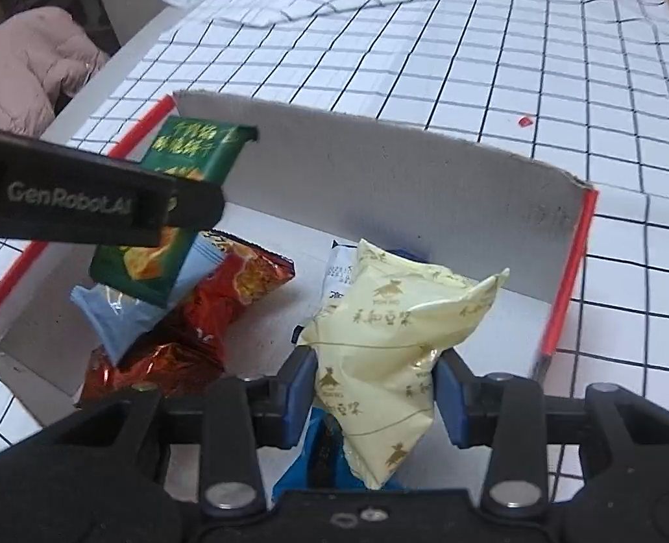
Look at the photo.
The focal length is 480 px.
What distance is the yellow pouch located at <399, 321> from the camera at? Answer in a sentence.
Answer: As far as I can tell, the yellow pouch located at <399, 321> is 0.131 m from the camera.
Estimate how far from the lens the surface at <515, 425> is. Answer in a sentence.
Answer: The surface at <515, 425> lies at roughly 0.077 m from the camera.
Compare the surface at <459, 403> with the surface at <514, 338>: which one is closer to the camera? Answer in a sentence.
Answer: The surface at <459, 403> and the surface at <514, 338> differ in depth, and the closer of them is the surface at <459, 403>.
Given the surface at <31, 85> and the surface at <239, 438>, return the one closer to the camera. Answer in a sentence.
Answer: The nearer to the camera, of the surface at <31, 85> and the surface at <239, 438>, is the surface at <239, 438>.
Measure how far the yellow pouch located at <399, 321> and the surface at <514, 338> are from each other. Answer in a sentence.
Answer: The vector from the yellow pouch located at <399, 321> to the surface at <514, 338> has a length of 0.183 m.
